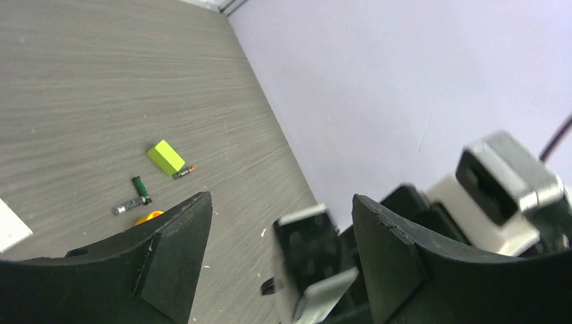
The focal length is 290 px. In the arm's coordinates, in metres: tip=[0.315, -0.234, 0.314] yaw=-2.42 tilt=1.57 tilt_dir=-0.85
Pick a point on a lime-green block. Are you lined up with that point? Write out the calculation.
Lime-green block: pixel (163, 155)
Spot straight below the gripper: (46, 299)
Offset right in the image ≈ 0.050 m
Offset up in the image ≈ 0.212 m
Image right, in the arm's axes = (cos(yaw), sin(yaw)) = (cos(-2.42), sin(-2.42)) = (-0.751, -0.661)
Image up, in the arm's axes = (-sin(yaw), cos(yaw)) = (0.661, -0.751)
Move = offset right * image right + offset up * image up = 0.050 * (-0.751, -0.661) + 0.212 * (0.661, -0.751) = (0.103, -0.192) m
Goal = tip + move = (0.315, -0.234) + (0.103, -0.192) = (0.418, -0.426) m
Length of the move = sqrt(0.103^2 + (-0.192)^2) = 0.218 m
Lined up (within 0.02 m)? 0.218 >= 0.02, so no
